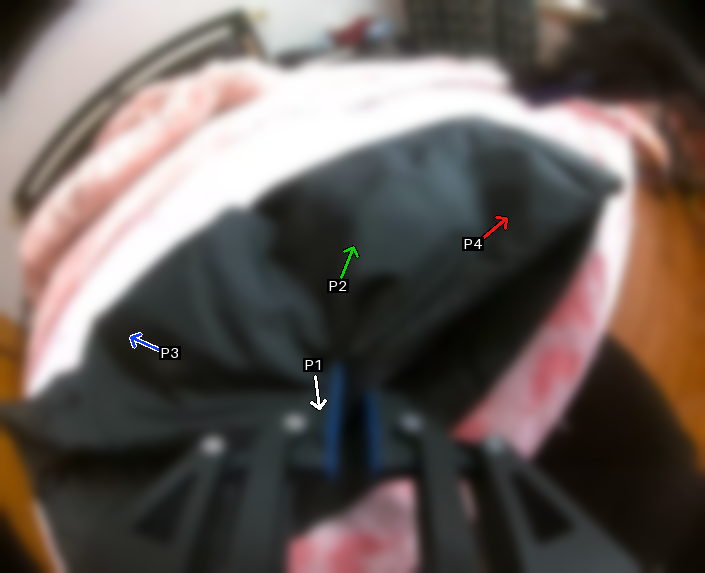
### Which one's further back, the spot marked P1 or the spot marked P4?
the spot marked P4

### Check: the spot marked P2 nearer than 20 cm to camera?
yes

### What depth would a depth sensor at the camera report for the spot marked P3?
13.5 cm

